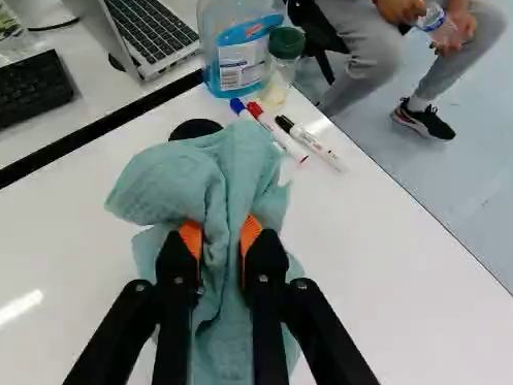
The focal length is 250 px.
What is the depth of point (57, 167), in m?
0.350
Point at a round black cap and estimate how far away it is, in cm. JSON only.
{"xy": [193, 128], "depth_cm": 37.3}
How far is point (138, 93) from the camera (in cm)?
39.8
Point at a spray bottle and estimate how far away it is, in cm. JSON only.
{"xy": [239, 41], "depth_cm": 30.6}
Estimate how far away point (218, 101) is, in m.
0.396
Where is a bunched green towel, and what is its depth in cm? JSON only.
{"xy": [222, 177], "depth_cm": 13.3}
